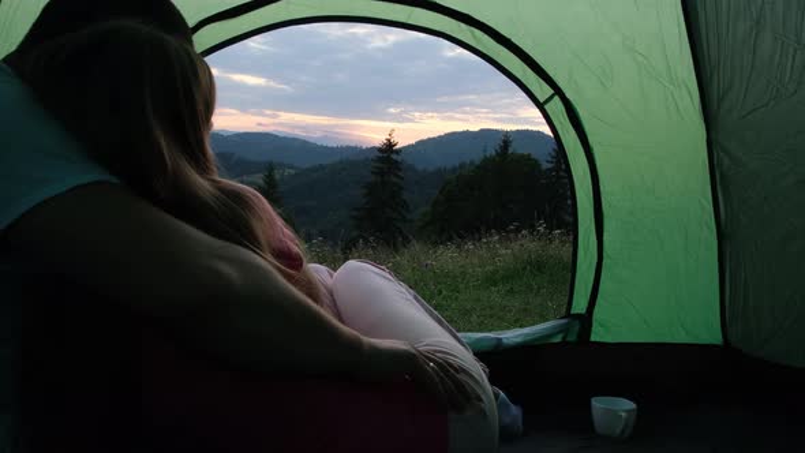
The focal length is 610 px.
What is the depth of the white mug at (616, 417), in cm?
215.2
